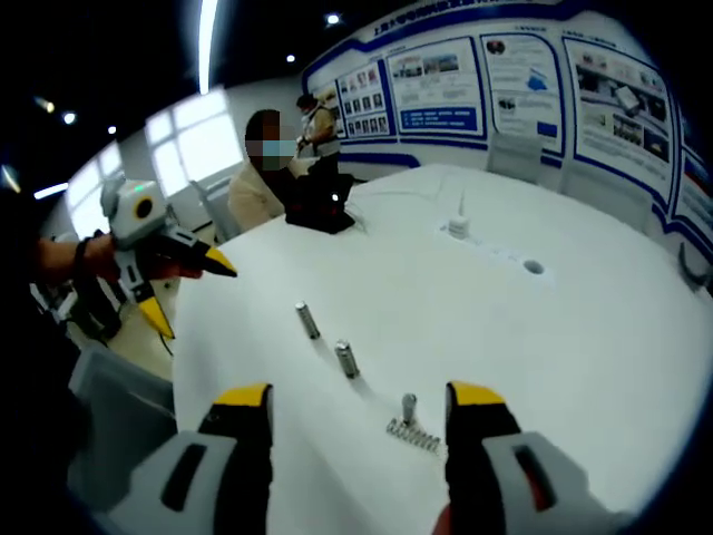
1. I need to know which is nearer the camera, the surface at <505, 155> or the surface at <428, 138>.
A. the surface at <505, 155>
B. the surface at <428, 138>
A
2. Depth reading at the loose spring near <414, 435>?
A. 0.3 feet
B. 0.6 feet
B
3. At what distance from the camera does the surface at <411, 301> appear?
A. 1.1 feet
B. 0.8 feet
A
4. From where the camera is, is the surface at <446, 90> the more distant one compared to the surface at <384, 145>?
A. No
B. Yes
A
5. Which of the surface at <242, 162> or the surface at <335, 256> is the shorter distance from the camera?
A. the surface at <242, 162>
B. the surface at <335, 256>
B
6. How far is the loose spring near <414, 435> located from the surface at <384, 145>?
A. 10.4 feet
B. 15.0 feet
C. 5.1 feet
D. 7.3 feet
A
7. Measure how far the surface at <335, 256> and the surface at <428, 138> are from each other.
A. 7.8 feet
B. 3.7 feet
A
